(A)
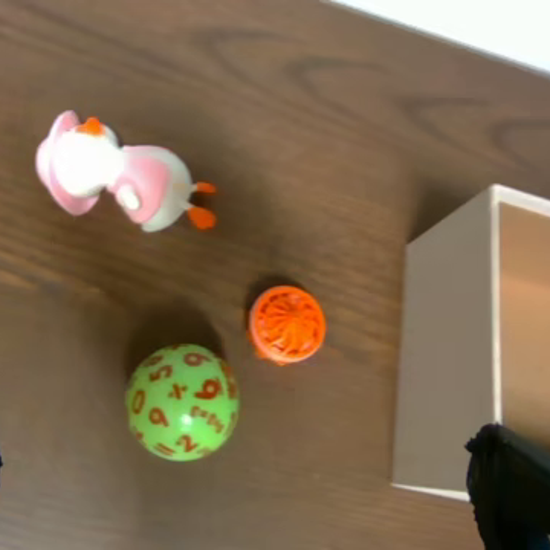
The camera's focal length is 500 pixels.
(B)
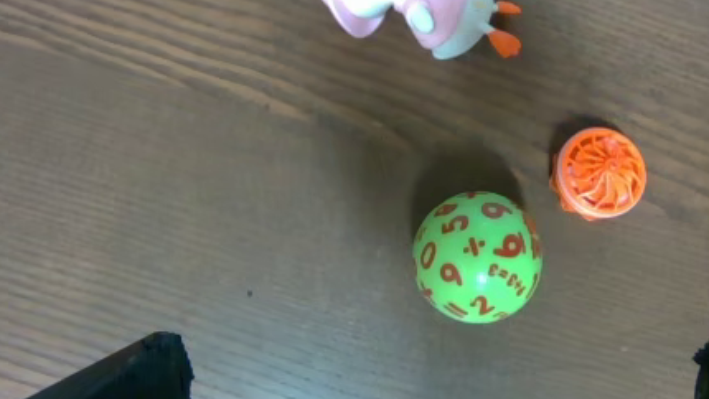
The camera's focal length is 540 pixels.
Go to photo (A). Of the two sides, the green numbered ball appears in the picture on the left.
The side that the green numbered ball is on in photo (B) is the right.
